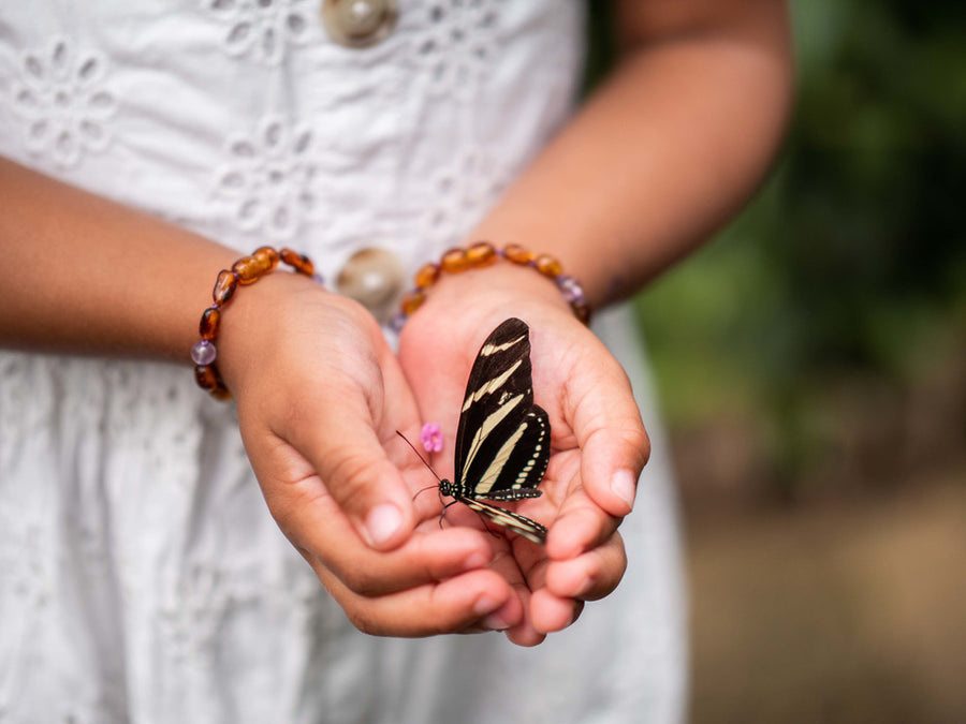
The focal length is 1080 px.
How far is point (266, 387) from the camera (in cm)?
23.9
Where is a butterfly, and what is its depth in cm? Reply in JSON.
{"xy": [501, 433], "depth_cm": 25.2}
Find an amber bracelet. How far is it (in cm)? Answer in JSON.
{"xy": [486, 259], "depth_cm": 28.9}
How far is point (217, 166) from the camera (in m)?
0.283
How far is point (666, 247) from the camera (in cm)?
31.9
